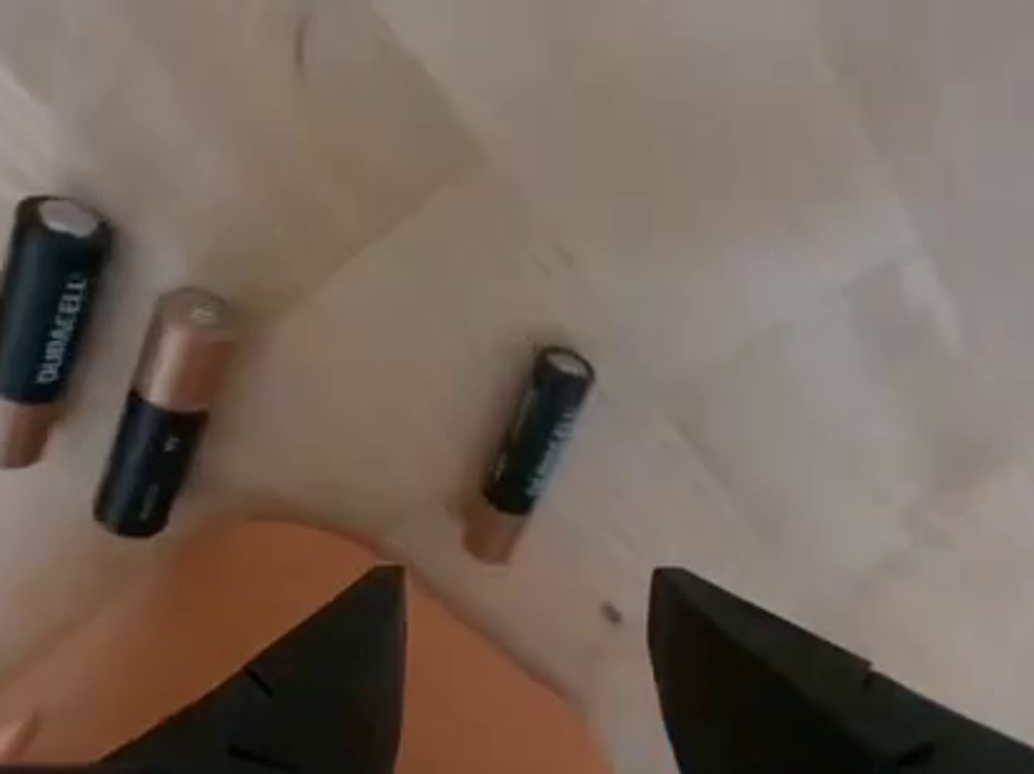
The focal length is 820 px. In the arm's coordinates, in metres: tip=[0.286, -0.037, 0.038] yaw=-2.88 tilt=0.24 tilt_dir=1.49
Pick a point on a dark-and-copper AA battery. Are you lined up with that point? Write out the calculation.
Dark-and-copper AA battery: at (562, 371)
Spot straight below the gripper: (538, 440)
Gap right in the image ≈ 0.004 m
Gap up in the image ≈ 0.014 m
Image right, in the arm's axes = (cos(yaw), sin(yaw)) = (cos(-2.88), sin(-2.88)) = (-0.966, -0.259)
Image up, in the arm's axes = (-sin(yaw), cos(yaw)) = (0.259, -0.966)
Move = gap right · image right + gap up · image up = 0.004 · (-0.966, -0.259) + 0.014 · (0.259, -0.966) = (0.000, -0.015) m
Goal = tip + move = (0.286, -0.037) + (0.000, -0.015) = (0.286, -0.052) m
Distance to move = √(0.000² + (-0.015)²) = 0.015 m
Lined up (within 0.02 m)? 0.015 < 0.02, so yes
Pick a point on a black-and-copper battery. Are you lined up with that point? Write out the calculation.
Black-and-copper battery: at (61, 241)
Spot straight below the gripper: (538, 440)
Gap right in the image ≈ -0.075 m
Gap up in the image ≈ 0.034 m
Image right, in the arm's axes = (cos(yaw), sin(yaw)) = (cos(-2.88), sin(-2.88)) = (-0.966, -0.259)
Image up, in the arm's axes = (-sin(yaw), cos(yaw)) = (0.259, -0.966)
Move = gap right · image right + gap up · image up = -0.075 · (-0.966, -0.259) + 0.034 · (0.259, -0.966) = (0.081, -0.013) m
Goal = tip + move = (0.286, -0.037) + (0.081, -0.013) = (0.367, -0.050) m
Distance to move = √(0.081² + (-0.013)²) = 0.082 m
Lined up (within 0.02 m)? 0.082 ≥ 0.02, so no
